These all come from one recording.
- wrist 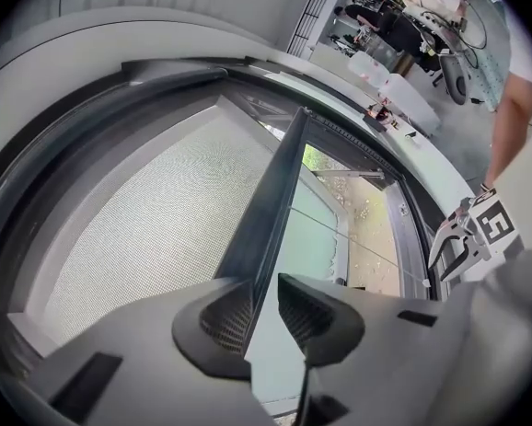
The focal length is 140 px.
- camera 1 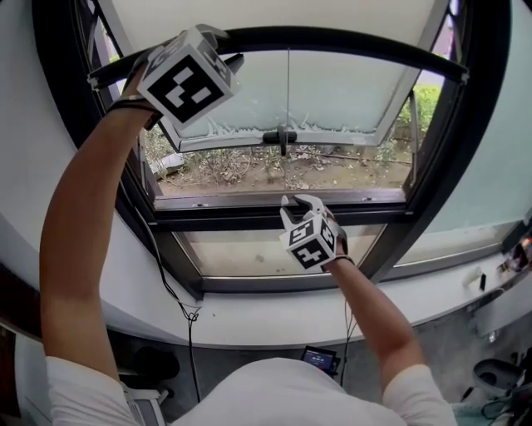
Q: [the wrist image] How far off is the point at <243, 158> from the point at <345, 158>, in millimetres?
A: 392
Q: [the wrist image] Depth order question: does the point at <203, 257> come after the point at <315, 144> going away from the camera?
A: No.
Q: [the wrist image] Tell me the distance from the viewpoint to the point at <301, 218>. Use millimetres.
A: 480
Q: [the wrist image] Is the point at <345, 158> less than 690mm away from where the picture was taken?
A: Yes.
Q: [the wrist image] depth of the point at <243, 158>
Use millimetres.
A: 422
